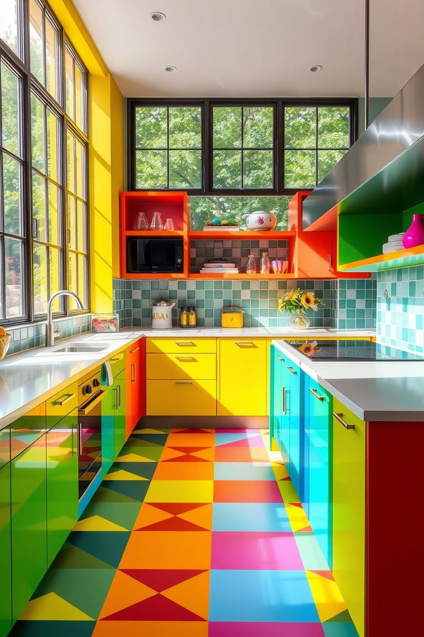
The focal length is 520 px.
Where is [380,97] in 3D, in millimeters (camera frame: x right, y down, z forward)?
(1577, -2063, 4941)

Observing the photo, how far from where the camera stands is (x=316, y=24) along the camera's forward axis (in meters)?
3.58

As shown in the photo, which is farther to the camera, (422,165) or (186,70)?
(186,70)

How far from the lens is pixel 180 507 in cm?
282

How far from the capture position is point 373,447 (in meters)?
1.47

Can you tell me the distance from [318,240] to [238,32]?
181cm

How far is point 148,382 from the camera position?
4.39 m

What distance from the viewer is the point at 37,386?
75.3 inches

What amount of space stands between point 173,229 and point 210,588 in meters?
3.45

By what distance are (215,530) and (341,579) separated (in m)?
0.88

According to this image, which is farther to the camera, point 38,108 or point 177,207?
point 177,207

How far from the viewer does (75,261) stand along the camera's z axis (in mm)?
4192

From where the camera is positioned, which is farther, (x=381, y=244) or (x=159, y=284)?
(x=159, y=284)

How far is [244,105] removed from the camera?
16.5ft

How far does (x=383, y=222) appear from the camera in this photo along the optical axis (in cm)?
330

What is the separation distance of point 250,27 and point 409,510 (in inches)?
131

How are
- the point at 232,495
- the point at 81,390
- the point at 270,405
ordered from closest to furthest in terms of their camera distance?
the point at 81,390 → the point at 232,495 → the point at 270,405

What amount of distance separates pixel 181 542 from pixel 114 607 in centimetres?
56

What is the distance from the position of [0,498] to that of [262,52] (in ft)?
12.2

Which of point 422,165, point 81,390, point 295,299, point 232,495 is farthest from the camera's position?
point 295,299

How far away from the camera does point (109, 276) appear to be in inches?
177

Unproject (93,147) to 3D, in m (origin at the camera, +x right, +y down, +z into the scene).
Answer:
(-1.03, -1.47, 4.51)

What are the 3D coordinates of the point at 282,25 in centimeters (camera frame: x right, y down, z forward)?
(48, -199, 359)
